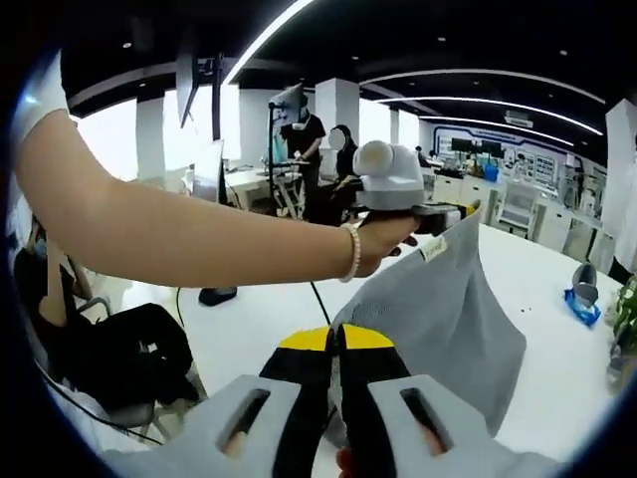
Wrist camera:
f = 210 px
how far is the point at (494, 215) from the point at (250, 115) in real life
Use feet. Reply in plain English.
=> Somewhere around 17.1 ft.
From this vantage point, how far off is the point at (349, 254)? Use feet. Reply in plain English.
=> About 0.6 ft.
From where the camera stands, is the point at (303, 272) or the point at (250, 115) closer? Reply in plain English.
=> The nearer one is the point at (303, 272).
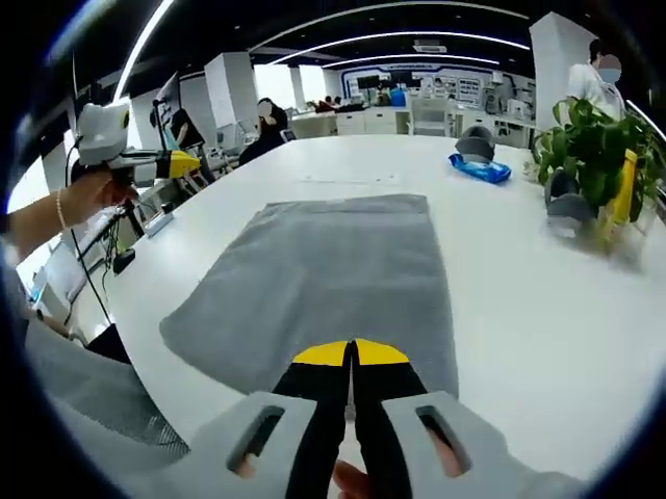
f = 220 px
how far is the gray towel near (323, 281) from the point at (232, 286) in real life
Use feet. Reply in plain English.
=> Somewhere around 0.4 ft.
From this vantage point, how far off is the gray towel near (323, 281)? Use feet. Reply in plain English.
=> About 0.9 ft.
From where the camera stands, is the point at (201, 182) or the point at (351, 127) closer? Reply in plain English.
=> The nearer one is the point at (201, 182).
